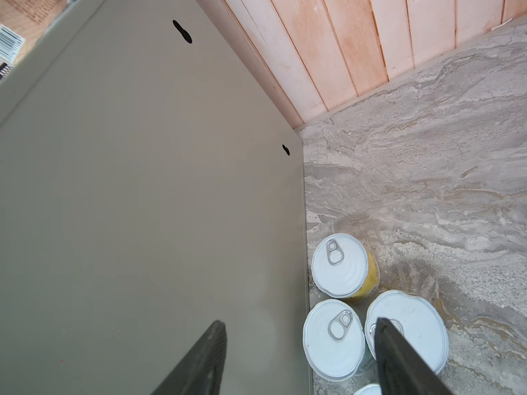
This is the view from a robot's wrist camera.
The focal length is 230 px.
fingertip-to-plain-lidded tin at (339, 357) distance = 7.5 inches
